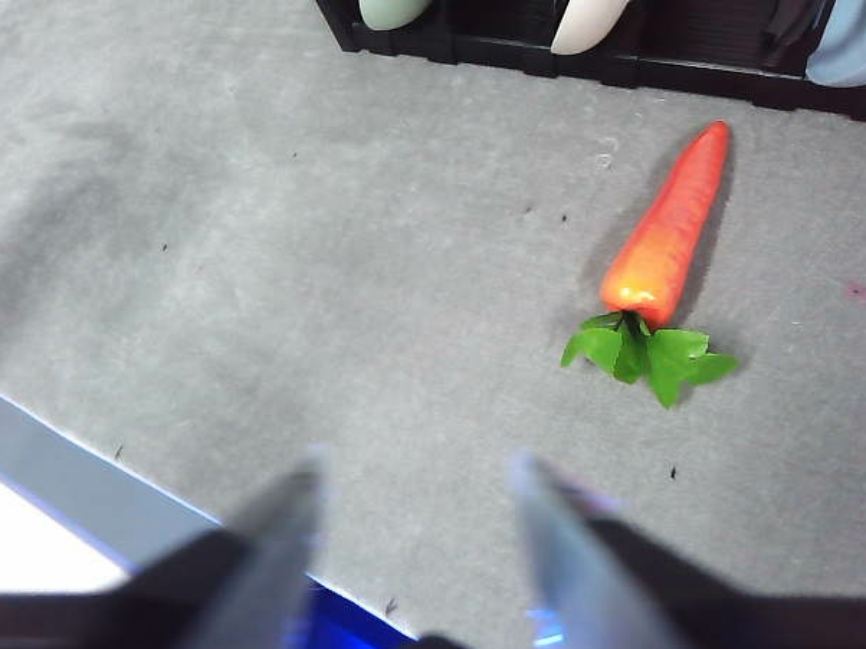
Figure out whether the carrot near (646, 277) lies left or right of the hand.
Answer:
right
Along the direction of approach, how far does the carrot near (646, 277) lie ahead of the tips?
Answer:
approx. 8.2 in
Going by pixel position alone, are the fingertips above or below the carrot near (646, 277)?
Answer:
below
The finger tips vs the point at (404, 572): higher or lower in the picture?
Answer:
higher
